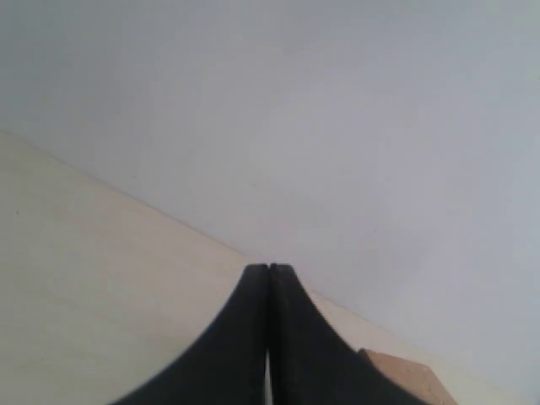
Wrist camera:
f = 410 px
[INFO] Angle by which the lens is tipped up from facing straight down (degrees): 75
